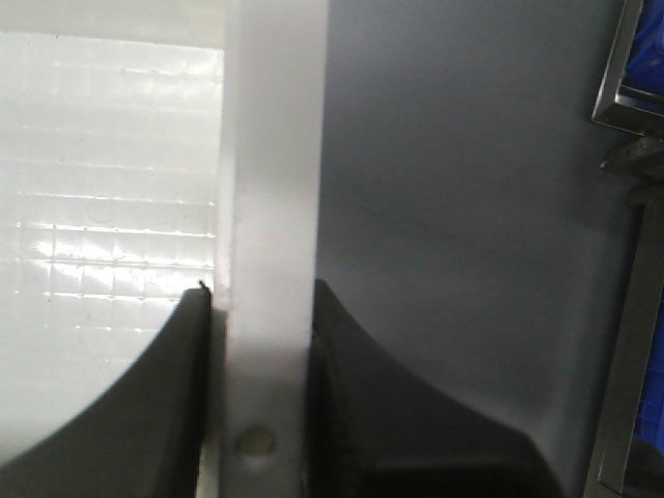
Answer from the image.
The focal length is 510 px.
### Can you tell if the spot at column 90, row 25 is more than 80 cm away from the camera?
No

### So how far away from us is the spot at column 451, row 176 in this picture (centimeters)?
It's roughly 106.8 cm from the lens.

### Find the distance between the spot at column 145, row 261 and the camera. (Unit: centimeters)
That's 37.7 cm.

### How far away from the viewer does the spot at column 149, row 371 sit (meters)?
Estimated at 0.082 m.

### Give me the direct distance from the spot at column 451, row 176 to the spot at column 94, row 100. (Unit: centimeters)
~82.6 cm

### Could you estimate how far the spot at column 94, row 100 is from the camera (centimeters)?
35.3 cm, roughly.

